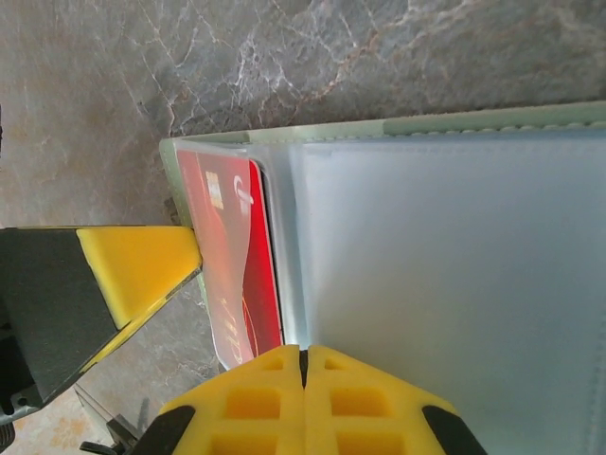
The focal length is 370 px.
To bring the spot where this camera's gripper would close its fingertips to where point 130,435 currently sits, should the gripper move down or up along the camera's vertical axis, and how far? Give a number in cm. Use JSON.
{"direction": "down", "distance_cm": 21.7}

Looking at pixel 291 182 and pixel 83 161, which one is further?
pixel 83 161

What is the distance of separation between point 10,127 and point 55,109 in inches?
4.81

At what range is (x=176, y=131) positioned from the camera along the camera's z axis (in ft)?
0.451

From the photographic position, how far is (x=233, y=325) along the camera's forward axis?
0.431ft

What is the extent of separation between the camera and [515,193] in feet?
0.199

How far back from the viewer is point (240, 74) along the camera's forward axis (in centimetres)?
10.5

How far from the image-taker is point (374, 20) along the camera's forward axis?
7.5 centimetres

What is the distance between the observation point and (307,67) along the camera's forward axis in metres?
0.090

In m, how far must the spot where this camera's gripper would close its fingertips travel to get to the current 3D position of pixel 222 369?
0.112

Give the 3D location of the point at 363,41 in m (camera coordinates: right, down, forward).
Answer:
(0.012, -0.039, 0.078)

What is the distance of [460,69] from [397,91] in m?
0.013

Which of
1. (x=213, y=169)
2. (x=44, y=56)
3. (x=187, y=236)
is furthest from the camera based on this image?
(x=44, y=56)

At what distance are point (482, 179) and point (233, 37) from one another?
0.254ft

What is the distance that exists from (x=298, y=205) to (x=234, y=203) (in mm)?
25

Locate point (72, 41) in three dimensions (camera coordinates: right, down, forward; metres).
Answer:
(-0.107, -0.084, 0.168)

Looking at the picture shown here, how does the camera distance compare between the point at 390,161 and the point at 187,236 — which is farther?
the point at 187,236

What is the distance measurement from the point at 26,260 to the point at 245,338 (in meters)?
0.074

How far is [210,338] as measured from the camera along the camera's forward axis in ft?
0.605

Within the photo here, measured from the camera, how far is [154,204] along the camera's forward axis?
0.171m

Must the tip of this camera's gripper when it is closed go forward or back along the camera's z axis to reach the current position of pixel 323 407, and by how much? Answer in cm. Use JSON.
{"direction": "back", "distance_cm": 3.0}

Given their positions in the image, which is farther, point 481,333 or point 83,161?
point 83,161

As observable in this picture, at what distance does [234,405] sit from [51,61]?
209 mm

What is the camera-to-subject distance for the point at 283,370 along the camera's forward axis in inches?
3.03

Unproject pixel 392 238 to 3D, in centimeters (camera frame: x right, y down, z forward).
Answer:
(1.8, 0.3, 7.7)

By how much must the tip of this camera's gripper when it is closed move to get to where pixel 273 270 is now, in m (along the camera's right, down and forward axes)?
(-0.010, -0.022, 0.010)

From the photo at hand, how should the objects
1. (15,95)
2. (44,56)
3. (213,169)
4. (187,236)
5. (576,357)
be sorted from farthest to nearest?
(15,95) > (44,56) > (187,236) > (213,169) > (576,357)
